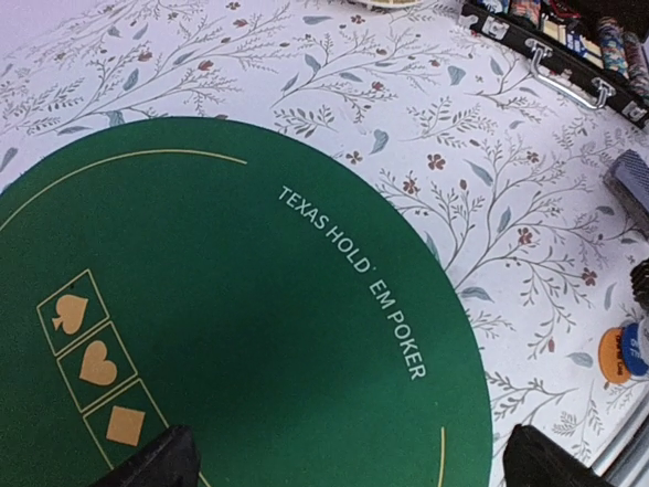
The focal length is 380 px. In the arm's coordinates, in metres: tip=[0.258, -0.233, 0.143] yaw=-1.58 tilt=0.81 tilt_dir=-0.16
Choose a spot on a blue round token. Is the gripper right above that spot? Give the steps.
Blue round token: pixel (634, 361)
Going straight down, the gripper lands at: (319, 417)
Offset right in the image: about 0.265 m
Offset up in the image: about 0.019 m
Image right, in the arm's axes = (cos(yaw), sin(yaw)) = (cos(-1.58), sin(-1.58)) = (-0.009, -1.000)
Image up, in the arm's axes = (-sin(yaw), cos(yaw)) = (1.000, -0.009)
Move = offset right * image right + offset up * image up = 0.265 * (-0.009, -1.000) + 0.019 * (1.000, -0.009) = (0.017, -0.265) m
New position = tip + move = (0.258, -0.233) + (0.017, -0.265) = (0.275, -0.498) m
Distance to move = sqrt(0.017^2 + (-0.265)^2) = 0.266 m
Lined up (within 0.02 m)? 0.266 >= 0.02, so no
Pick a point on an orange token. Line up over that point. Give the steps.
Orange token: pixel (612, 363)
Going straight down, the gripper lands at: (319, 417)
Offset right in the image: about 0.241 m
Offset up in the image: about 0.021 m
Image right, in the arm's axes = (cos(yaw), sin(yaw)) = (cos(-1.58), sin(-1.58)) = (-0.009, -1.000)
Image up, in the arm's axes = (-sin(yaw), cos(yaw)) = (1.000, -0.009)
Move = offset right * image right + offset up * image up = 0.241 * (-0.009, -1.000) + 0.021 * (1.000, -0.009) = (0.019, -0.241) m
New position = tip + move = (0.258, -0.233) + (0.019, -0.241) = (0.277, -0.474) m
Distance to move = sqrt(0.019^2 + (-0.241)^2) = 0.242 m
Lined up already (within 0.02 m)? 0.242 >= 0.02, so no
